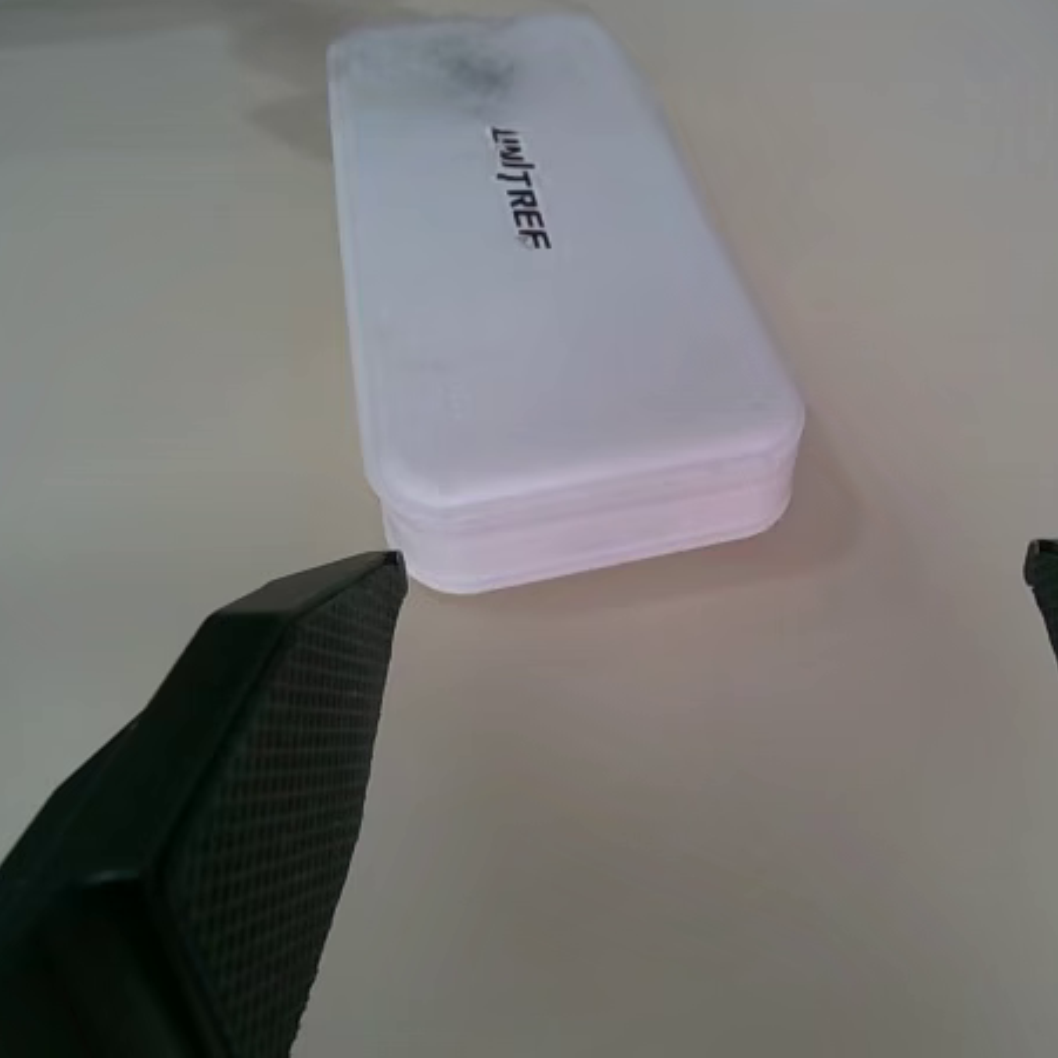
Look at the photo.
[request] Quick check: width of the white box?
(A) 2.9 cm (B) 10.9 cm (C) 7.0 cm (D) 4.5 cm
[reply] (C)
